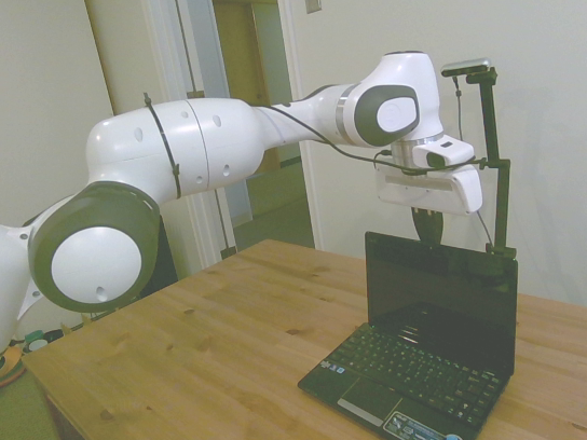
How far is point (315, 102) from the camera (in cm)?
66.0
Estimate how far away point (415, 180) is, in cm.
70.0
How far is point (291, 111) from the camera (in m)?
0.640
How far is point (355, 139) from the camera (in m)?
0.607
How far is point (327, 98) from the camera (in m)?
0.640
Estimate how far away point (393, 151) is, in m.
0.681
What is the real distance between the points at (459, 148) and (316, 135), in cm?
21.8
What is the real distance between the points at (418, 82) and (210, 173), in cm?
32.9
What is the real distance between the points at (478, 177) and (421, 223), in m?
0.136
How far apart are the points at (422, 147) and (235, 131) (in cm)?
29.7
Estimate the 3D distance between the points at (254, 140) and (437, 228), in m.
0.371
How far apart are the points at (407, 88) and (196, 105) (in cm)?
28.8
